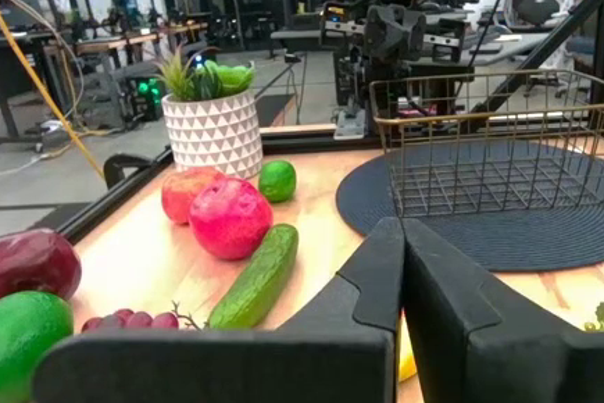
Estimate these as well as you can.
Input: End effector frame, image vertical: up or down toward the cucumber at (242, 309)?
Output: down
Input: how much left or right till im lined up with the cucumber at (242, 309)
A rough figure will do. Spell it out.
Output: left by nine centimetres
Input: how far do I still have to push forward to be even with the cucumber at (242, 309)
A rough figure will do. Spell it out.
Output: eighteen centimetres
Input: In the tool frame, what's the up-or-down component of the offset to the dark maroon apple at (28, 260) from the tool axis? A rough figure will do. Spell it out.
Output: down by fourteen centimetres
